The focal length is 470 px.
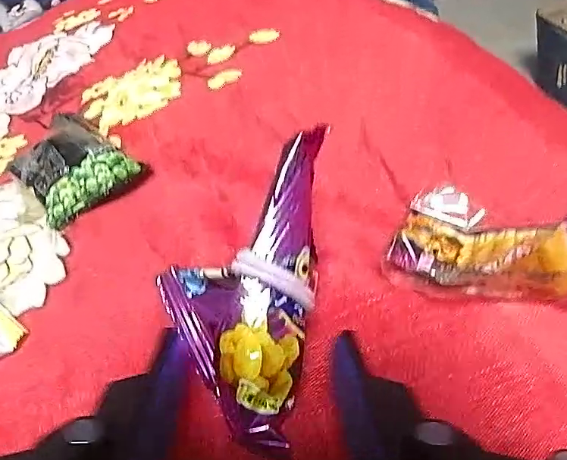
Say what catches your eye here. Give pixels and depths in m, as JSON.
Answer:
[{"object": "black-and-green wrapper", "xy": [76, 174], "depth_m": 0.187}, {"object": "red floral blanket", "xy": [527, 375], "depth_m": 0.106}, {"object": "orange-and-purple wrapper", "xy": [520, 246], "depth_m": 0.118}, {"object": "purple wrapper", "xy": [262, 307], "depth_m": 0.112}]

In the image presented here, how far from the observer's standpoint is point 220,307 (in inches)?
4.69

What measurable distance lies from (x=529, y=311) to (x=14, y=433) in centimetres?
16.0

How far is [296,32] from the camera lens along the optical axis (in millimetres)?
254

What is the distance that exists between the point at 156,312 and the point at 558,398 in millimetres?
123

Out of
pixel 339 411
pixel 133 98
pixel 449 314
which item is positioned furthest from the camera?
pixel 133 98

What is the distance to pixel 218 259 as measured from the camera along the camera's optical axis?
158mm

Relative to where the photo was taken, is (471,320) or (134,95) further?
(134,95)

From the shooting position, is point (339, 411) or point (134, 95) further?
point (134, 95)

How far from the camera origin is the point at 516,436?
96mm

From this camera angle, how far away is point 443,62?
0.674 feet

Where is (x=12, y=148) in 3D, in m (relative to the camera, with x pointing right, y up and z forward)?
(-0.167, 0.051, 0.249)

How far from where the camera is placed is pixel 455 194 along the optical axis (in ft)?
0.496

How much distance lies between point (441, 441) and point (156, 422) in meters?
0.059

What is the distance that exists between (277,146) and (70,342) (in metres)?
0.111

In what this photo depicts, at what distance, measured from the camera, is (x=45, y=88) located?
0.983ft

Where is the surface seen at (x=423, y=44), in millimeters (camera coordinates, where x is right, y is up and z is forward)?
(73, 95, 219)

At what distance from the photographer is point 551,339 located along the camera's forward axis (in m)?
0.110
